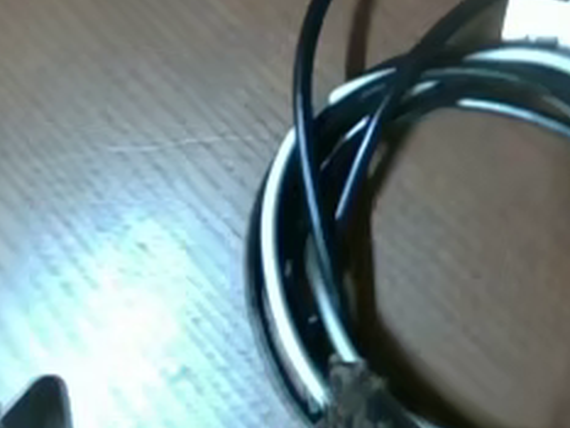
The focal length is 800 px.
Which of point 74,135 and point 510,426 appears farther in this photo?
point 74,135

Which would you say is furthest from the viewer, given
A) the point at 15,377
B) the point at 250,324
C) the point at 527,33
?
the point at 15,377

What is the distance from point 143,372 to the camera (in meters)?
0.222

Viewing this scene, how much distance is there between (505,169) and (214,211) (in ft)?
0.242

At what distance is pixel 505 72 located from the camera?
0.606 ft

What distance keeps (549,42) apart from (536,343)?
70mm

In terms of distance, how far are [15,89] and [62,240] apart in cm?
4.7

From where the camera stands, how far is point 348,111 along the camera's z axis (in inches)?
7.59

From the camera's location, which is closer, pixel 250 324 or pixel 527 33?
pixel 527 33

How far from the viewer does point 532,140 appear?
0.194 m

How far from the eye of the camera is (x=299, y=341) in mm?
200

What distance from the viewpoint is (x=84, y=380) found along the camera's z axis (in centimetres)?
22.7

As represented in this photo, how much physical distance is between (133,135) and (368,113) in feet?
0.219

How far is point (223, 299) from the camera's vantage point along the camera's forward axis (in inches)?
8.47

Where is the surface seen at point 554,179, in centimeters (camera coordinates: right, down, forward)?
(6.1, -0.8, 19.3)

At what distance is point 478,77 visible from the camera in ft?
0.612

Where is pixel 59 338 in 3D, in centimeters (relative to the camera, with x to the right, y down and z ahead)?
(-6.6, 3.6, 22.8)

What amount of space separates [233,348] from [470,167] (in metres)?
0.077

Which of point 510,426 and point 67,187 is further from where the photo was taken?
point 67,187

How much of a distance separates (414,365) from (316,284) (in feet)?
0.103

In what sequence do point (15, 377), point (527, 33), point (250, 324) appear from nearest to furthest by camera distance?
point (527, 33) → point (250, 324) → point (15, 377)

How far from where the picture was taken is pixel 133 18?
0.216m

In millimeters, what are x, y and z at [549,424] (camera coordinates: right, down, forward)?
(61, 49, 198)
